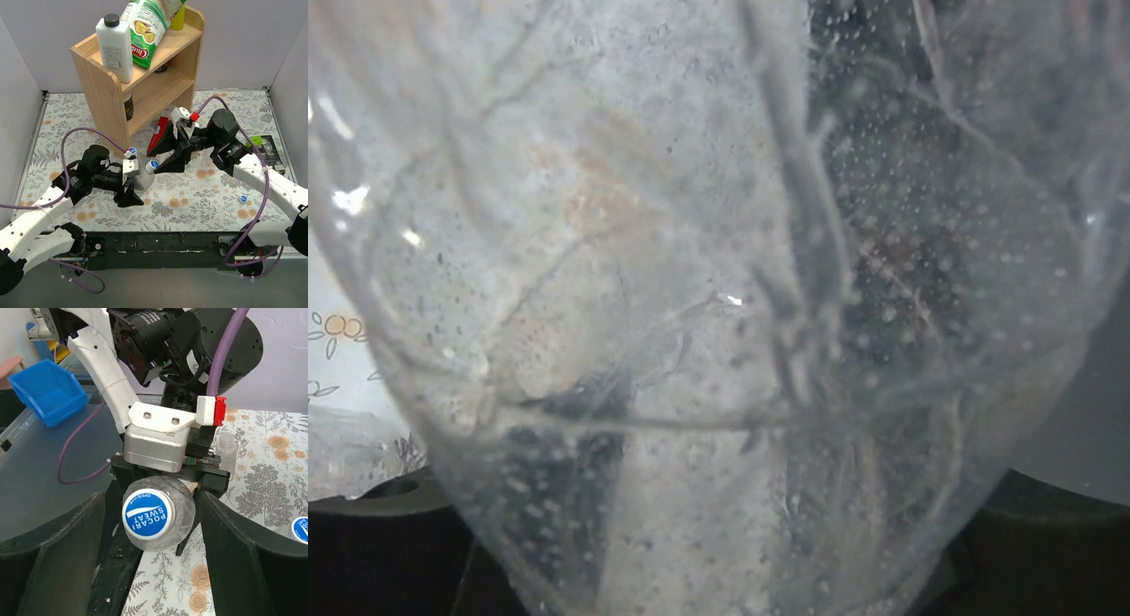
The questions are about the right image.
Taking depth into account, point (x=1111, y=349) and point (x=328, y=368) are 45.8 cm apart.
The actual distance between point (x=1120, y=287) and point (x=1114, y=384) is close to 6.9 cm.
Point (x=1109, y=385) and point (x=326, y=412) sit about 45.0 cm from each other.
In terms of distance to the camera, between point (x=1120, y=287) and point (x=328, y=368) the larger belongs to point (x=1120, y=287).
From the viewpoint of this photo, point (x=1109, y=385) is 37.6 cm away.
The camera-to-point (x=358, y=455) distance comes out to 27.9 cm.
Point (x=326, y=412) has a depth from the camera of 28.1 cm.
